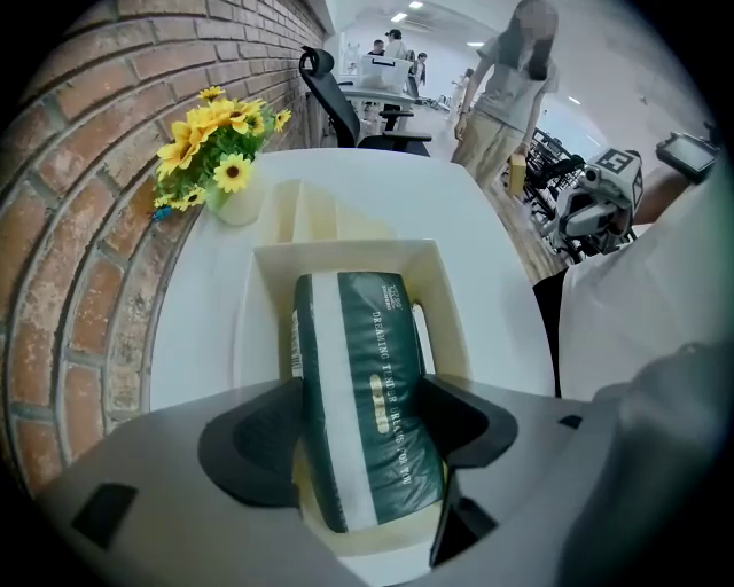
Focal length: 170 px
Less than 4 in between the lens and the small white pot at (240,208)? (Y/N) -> N
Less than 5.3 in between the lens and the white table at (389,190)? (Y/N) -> N
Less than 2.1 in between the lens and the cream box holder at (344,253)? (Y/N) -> N
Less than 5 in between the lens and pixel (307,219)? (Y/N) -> N
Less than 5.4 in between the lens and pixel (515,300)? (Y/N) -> N
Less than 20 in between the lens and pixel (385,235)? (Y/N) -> Y
